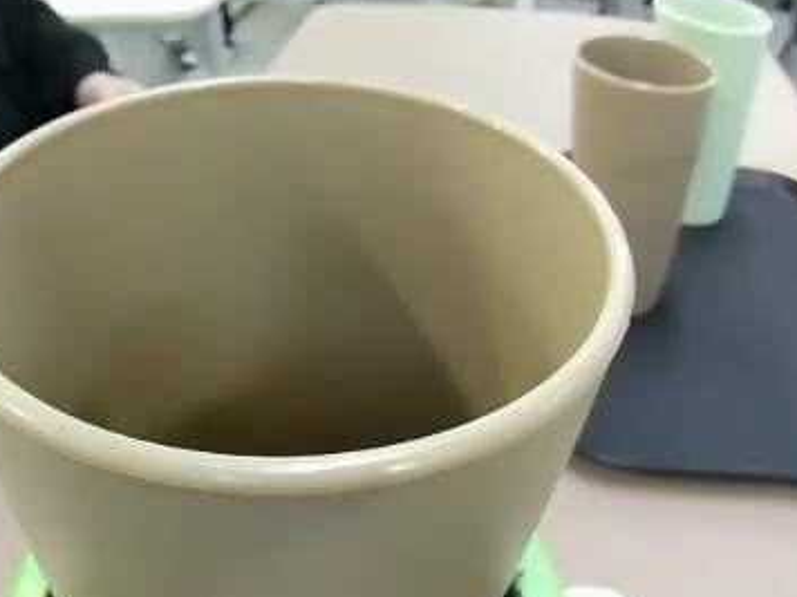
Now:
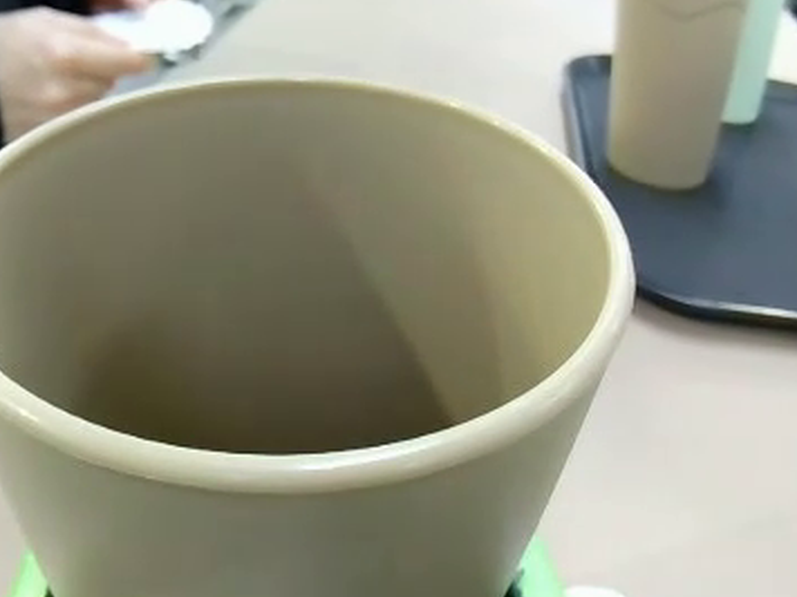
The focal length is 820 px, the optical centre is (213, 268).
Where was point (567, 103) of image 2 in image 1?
hidden
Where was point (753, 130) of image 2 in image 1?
[716, 232]
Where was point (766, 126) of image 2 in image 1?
[731, 224]
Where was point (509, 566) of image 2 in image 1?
on the gripper
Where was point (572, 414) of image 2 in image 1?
on the gripper
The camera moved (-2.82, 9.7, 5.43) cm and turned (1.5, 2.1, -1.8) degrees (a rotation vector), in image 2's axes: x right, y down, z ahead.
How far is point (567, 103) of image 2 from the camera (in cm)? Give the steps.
In image 1: hidden, so can't triangulate
Depth ≈ 50.8 cm
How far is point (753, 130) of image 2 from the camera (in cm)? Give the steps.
In image 1: (716, 232)
Lens distortion: too large to triangulate
Depth ≈ 49.0 cm
